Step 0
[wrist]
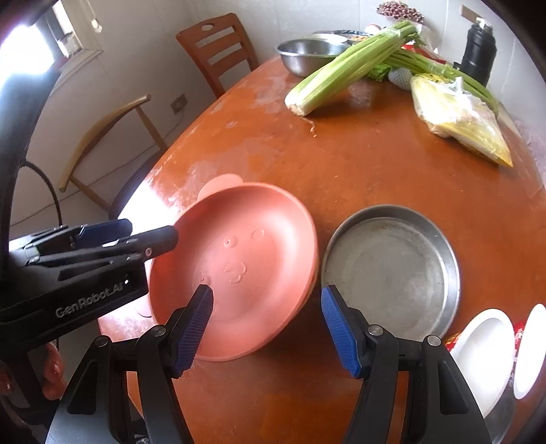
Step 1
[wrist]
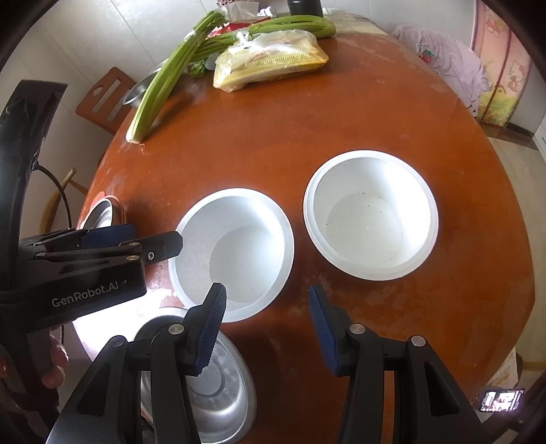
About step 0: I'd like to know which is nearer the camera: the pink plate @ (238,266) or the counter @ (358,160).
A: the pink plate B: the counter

A

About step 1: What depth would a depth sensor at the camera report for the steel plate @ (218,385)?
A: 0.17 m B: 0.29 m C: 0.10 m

A

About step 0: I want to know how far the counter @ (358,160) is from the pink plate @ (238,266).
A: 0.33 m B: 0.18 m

B

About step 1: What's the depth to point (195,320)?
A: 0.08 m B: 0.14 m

A

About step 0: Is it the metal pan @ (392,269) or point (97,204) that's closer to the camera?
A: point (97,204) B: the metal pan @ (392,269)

B

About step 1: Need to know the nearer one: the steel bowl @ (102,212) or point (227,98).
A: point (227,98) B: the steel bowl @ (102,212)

B

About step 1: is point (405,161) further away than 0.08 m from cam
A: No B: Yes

B

